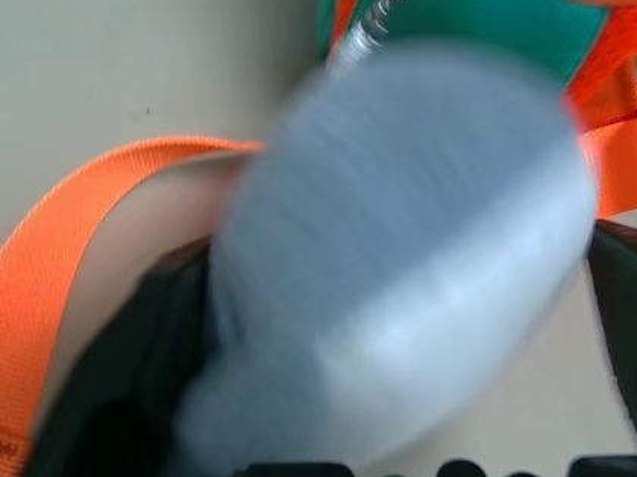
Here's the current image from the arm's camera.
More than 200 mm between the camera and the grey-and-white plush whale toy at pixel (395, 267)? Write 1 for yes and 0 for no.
0
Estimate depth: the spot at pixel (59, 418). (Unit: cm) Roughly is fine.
That's 8 cm.
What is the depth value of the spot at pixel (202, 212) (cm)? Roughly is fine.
About 18 cm from the camera.
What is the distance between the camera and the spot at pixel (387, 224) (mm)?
Close to 93 mm.
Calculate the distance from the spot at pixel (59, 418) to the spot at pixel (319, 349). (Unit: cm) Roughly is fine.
That's roughly 3 cm.
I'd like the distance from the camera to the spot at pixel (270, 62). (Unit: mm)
Somewhere near 209 mm.
